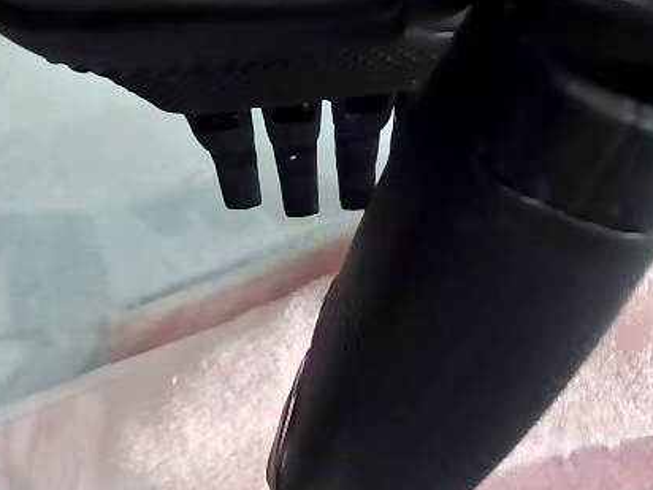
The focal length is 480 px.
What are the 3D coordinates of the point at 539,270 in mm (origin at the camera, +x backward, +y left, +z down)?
(-43, -19, 2)

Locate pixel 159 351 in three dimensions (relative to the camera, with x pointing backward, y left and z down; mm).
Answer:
(-192, 66, 42)

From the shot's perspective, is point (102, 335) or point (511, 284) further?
point (102, 335)

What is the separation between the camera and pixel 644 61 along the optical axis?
0.129 ft

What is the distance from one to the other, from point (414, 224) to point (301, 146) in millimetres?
99

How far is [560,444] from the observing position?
0.159 meters

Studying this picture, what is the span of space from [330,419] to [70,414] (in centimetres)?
16.2

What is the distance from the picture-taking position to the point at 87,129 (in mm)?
260

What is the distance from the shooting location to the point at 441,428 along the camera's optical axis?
55 mm

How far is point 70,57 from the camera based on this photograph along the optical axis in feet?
0.184

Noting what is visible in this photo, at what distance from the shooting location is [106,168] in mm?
259

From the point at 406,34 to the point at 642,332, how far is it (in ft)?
0.511

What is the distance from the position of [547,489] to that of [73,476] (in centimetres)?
16.9

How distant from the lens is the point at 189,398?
0.171 m

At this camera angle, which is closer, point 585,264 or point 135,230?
point 585,264

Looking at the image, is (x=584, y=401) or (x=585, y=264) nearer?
(x=585, y=264)

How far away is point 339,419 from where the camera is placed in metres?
0.061
